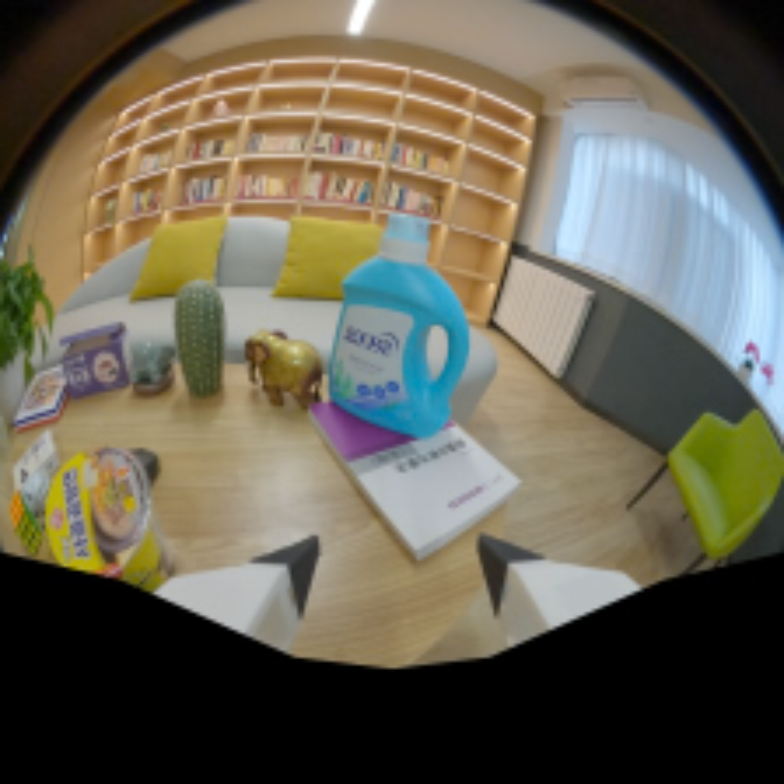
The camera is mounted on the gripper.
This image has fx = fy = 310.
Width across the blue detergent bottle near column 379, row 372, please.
15.8 cm
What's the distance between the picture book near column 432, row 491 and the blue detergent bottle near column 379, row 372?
16.1 cm
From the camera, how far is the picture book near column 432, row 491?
34.7 cm
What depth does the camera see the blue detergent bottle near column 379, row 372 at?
38.9 cm
